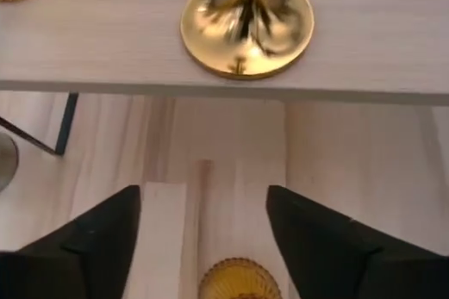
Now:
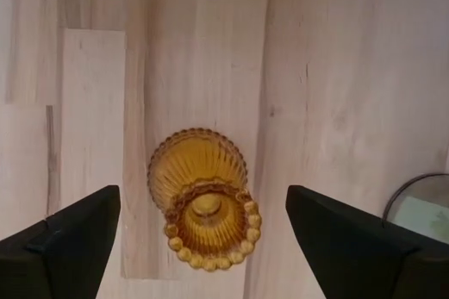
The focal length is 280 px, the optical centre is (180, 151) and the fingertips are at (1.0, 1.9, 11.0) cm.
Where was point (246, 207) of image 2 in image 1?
out of view
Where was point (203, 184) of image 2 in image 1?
[244, 297]
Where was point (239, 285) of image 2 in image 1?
out of view
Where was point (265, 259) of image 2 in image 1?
out of view
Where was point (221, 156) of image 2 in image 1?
[258, 281]
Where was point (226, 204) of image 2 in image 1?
out of view
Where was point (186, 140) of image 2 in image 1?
[230, 267]
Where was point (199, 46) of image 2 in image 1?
[239, 192]
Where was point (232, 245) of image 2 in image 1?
out of view
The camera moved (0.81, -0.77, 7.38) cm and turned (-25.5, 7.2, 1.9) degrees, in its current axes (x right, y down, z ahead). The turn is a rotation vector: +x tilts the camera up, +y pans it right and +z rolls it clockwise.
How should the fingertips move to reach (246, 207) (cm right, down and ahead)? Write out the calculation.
Match in image 1: out of view, so can't triangulate
Estimated depth ≈ 11.1 cm
Right of the camera = (x − centre x) × depth ÷ focal length = (246 − 180) × 11.1 ÷ 280 = 2.6 cm
Down from the camera = (y − centre y) × depth ÷ focal length = (207 − 151) × 11.1 ÷ 280 = 2.2 cm
Offset = (right, down, depth) − fingertips = (2.6, 2.2, 11.1) − (1.0, 1.9, 11.0) = (1.6, 0.3, 0.1) cm
Is that point where the fingertips would close? yes
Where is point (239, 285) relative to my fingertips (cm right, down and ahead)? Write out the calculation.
Match in image 1: out of view, so can't triangulate
Estimated depth ≈ 21.1 cm
Right of the camera = (x − centre x) × depth ÷ focal length = (239 − 180) × 21.1 ÷ 280 = 4.4 cm
Down from the camera = (y − centre y) × depth ÷ focal length = (285 − 151) × 21.1 ÷ 280 = 10.1 cm
Offset = (right, down, depth) − fingertips = (4.4, 10.1, 21.1) − (1.0, 1.9, 11.0) = (3.4, 8.2, 10.1) cm
Is that point where the fingertips would close? no
